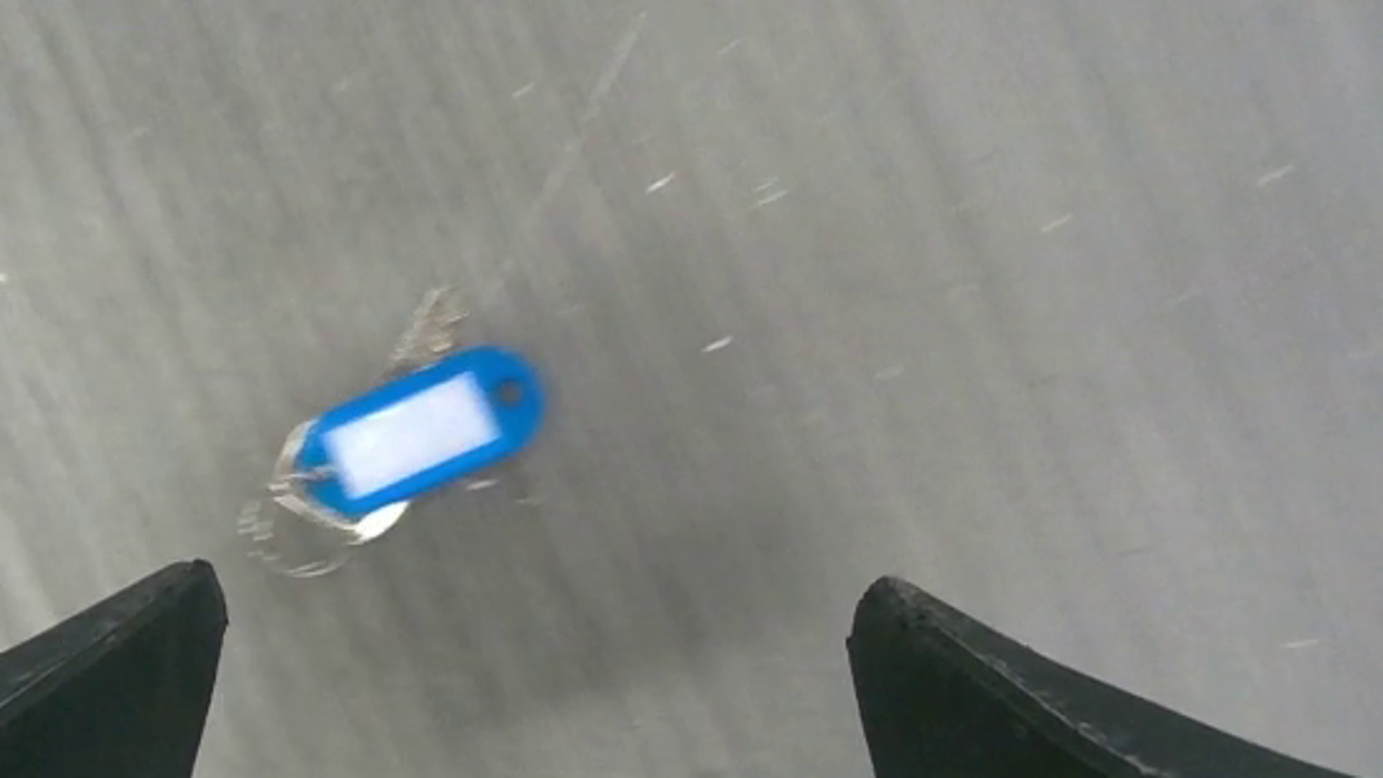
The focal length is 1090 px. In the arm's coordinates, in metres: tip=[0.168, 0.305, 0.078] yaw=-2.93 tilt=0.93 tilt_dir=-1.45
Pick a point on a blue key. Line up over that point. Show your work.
Blue key: at (450, 415)
Spot straight below the gripper: (496, 574)
Offset right in the picture ~ -0.010 m
Offset up in the picture ~ 0.031 m
Picture right, in the arm's axes = (cos(yaw), sin(yaw)) = (cos(-2.93), sin(-2.93)) = (-0.978, -0.210)
Picture up, in the arm's axes = (-sin(yaw), cos(yaw)) = (0.210, -0.978)
Move = offset right * picture right + offset up * picture up = -0.010 * (-0.978, -0.210) + 0.031 * (0.210, -0.978) = (0.016, -0.028) m
Target = tip + move = (0.168, 0.305) + (0.016, -0.028) = (0.184, 0.277) m
Length of the move = sqrt(0.016**2 + (-0.028)**2) = 0.032 m
Lined up before moving (within 0.02 m)? 0.032 >= 0.02, so no
